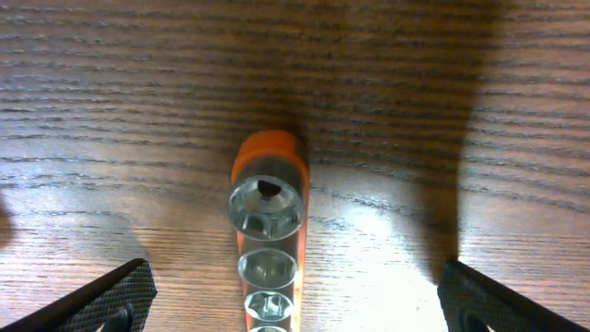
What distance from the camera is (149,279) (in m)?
0.094

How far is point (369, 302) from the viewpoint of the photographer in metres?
0.105

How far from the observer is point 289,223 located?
63 millimetres

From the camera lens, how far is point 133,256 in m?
0.098

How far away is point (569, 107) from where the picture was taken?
7.0 cm

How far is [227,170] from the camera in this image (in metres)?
0.081

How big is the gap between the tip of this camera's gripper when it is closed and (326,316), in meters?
0.029

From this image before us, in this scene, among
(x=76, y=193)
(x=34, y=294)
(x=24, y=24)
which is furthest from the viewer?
(x=34, y=294)

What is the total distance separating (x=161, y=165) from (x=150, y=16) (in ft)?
0.121

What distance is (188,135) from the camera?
0.252ft

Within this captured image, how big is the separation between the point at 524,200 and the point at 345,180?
51mm

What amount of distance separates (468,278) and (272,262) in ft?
0.175

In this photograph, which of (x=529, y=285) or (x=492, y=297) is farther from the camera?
(x=529, y=285)

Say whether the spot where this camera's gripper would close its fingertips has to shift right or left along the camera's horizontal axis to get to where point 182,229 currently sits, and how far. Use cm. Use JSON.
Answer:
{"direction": "left", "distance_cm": 3.4}

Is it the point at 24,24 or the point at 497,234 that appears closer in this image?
the point at 24,24

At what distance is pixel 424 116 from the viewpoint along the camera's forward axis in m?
0.073

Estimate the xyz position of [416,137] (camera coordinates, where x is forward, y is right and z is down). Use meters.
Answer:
(0.075, 0.031, -0.007)

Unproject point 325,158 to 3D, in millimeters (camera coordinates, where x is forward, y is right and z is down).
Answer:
(78, 9, -2)

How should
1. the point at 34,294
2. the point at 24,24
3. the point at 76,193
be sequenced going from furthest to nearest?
the point at 34,294 > the point at 76,193 > the point at 24,24

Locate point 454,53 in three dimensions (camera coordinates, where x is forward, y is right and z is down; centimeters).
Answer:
(6.5, 3.6, -2.5)

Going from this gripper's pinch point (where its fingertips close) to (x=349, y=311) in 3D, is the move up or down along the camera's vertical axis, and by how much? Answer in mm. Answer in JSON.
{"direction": "down", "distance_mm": 18}

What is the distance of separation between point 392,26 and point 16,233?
125 millimetres

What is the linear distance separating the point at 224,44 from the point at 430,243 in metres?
0.081

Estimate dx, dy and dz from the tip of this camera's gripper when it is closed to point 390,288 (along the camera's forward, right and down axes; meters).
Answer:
(0.006, 0.034, 0.007)

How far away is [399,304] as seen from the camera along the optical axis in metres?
0.105

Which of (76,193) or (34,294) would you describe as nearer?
(76,193)

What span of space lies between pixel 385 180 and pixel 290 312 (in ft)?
0.141
